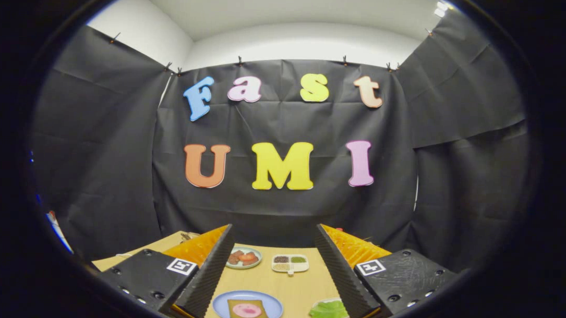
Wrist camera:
Operator: Is it more than 59 cm from the camera to the point at (271, 121)? Write 1 for yes and 0 for no.
Robot: 1
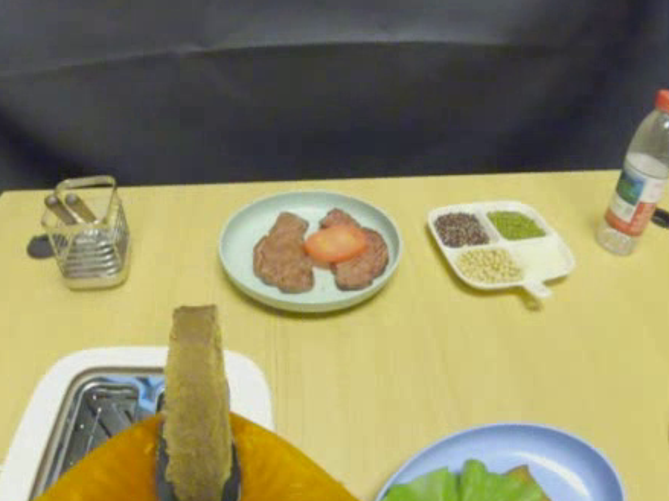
Operator: Is it more than 96 cm from the camera to the point at (220, 207)? Write 1 for yes and 0 for no.
Robot: 0
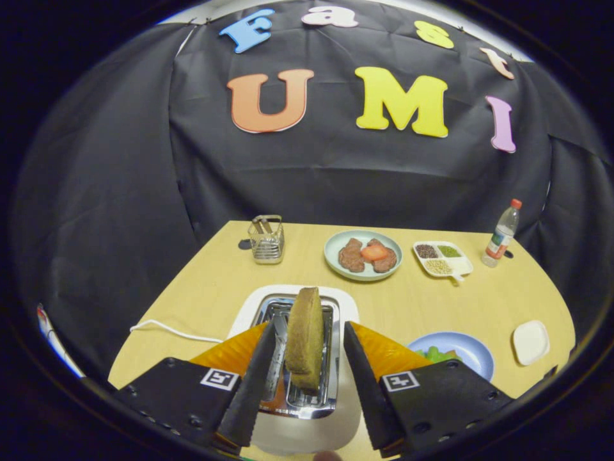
Operator: Is it more than 22 cm from the camera to the counter at (416, 307)? Write 1 for yes and 0 for no.
Robot: 1
